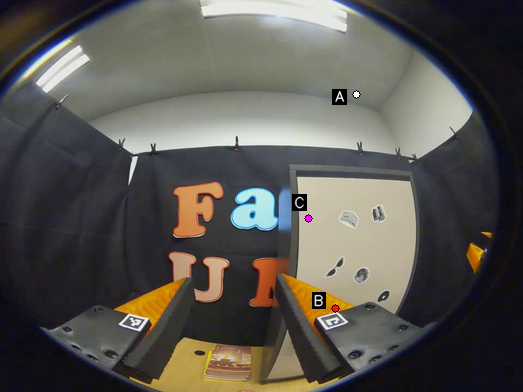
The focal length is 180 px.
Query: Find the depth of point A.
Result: roughly 1.5m
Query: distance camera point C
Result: roughly 0.4m
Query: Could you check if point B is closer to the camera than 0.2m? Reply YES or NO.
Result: YES
